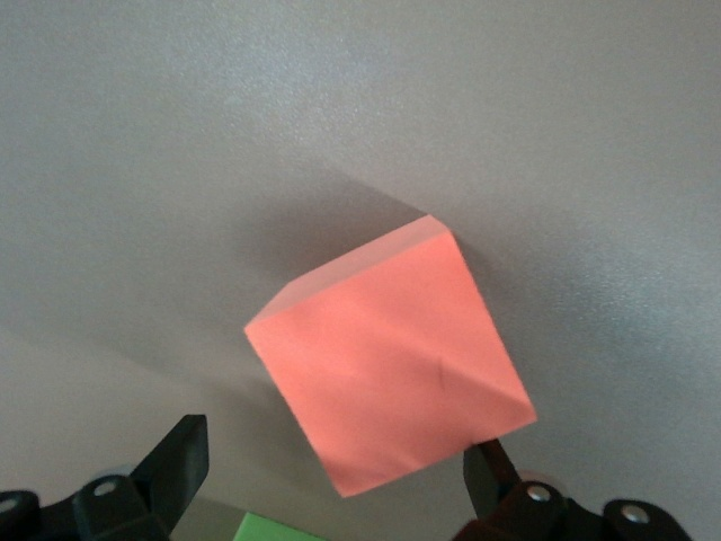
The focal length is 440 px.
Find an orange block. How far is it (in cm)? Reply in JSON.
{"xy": [381, 349], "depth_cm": 12.2}
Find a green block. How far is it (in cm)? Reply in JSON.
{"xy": [256, 524], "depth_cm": 20.0}
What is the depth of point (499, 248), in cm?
17.0
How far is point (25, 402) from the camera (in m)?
0.198
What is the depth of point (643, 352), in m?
0.175
